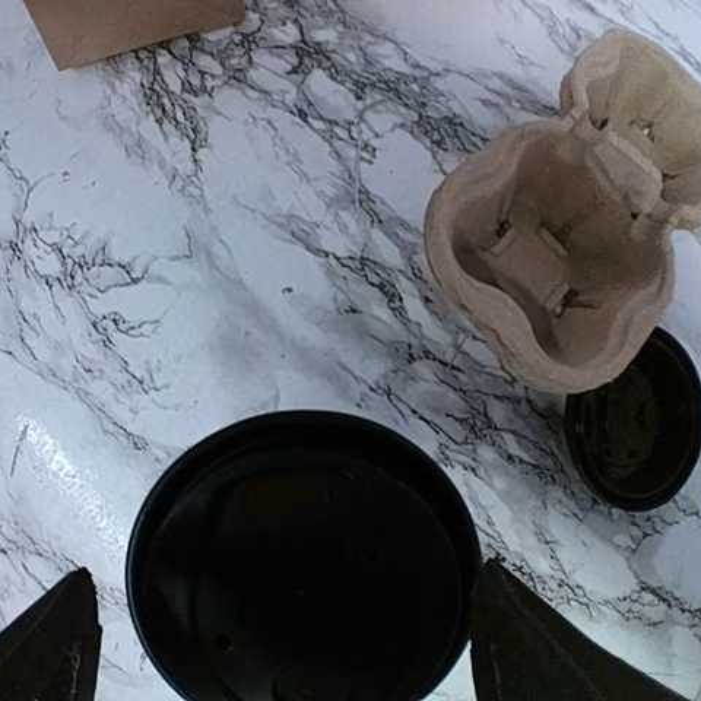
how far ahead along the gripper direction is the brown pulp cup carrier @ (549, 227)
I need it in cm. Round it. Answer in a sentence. The approach-axis offset between the TCP and the brown pulp cup carrier @ (549, 227) is 16 centimeters.
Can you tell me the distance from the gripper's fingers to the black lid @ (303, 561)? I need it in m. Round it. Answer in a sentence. The black lid @ (303, 561) sits 0.01 meters from the gripper's fingertips.
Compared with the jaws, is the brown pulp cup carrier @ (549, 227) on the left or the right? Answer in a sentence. To center on the brown pulp cup carrier @ (549, 227), the arm must translate right.
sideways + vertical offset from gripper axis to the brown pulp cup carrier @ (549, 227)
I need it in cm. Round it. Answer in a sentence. The in-plane displacement from the gripper axis to the brown pulp cup carrier @ (549, 227) amounts to 13 centimeters right and 4 centimeters up.
